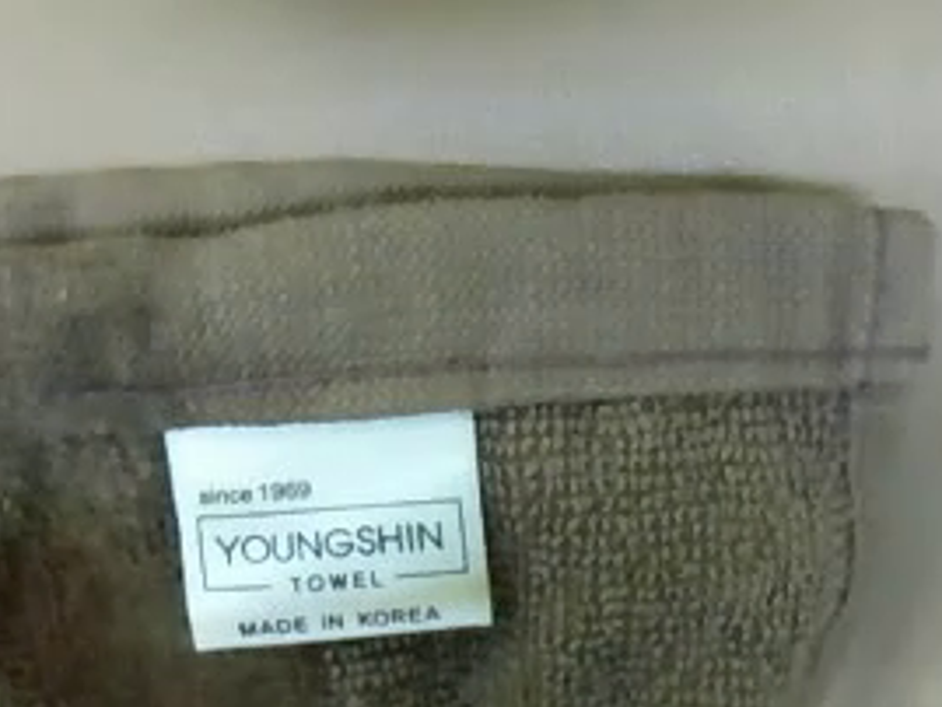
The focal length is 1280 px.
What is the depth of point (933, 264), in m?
0.137
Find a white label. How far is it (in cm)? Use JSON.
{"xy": [327, 530], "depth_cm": 12.6}
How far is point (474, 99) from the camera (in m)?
0.132
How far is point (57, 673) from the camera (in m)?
0.134
